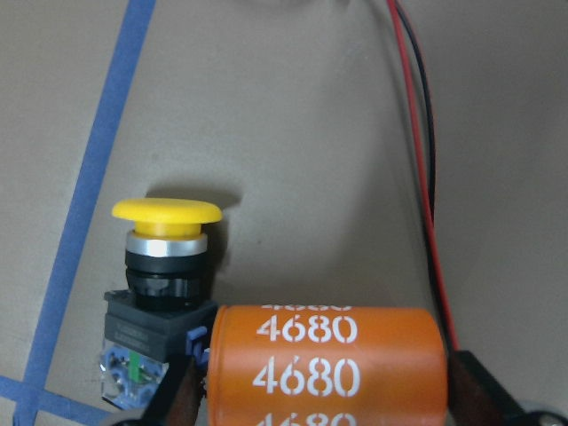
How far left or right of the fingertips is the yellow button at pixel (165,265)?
54 millimeters left
